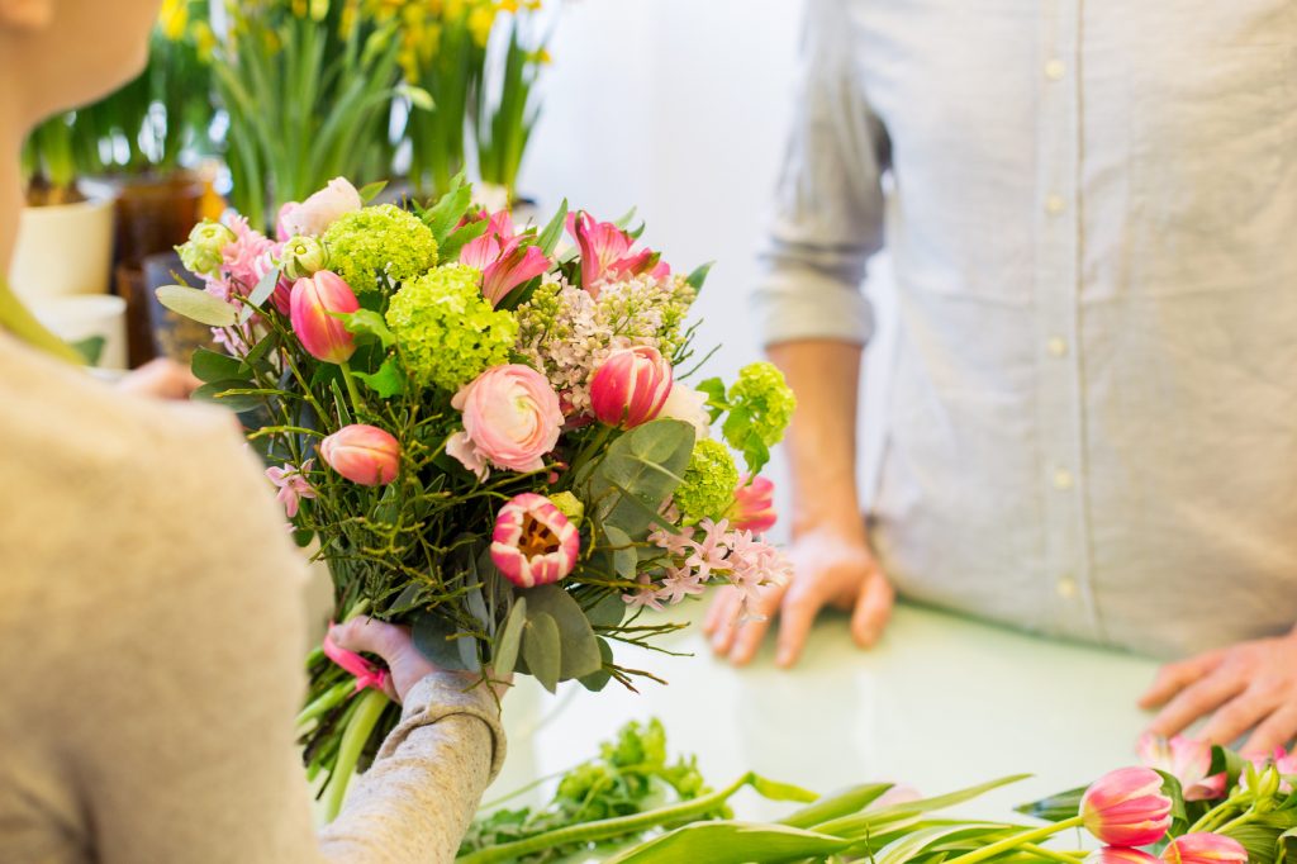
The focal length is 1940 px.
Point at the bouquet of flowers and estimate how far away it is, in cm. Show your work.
Location: (480, 438)
Endpoints: (184, 247), (750, 594)
Apparent span = sqrt((750 - 184)^2 + (594 - 247)^2) = 664 px
Physical span ≈ 35.8 cm
Depth = focal length * physical span / apparent span = 1940 * 35.8 / 664 = 104.6 cm
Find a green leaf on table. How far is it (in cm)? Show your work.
Location: (733, 845)
Endpoints: (606, 863), (850, 840)
Apparent span = sqrt((850 - 606)^2 + (863 - 840)^2) = 245 px
Physical span ≈ 14.0 cm
Depth = focal length * physical span / apparent span = 1940 * 14.0 / 245 = 110.9 cm
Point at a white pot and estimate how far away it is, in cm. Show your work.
Location: (63, 251)
Endpoints: (13, 286), (112, 214)
Apparent span = sqrt((112 - 13)^2 + (286 - 214)^2) = 122 px
Physical span ≈ 11.8 cm
Depth = focal length * physical span / apparent span = 1940 * 11.8 / 122 = 187.6 cm
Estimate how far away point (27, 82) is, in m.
0.867
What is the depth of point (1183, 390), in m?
1.542
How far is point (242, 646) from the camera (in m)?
0.817
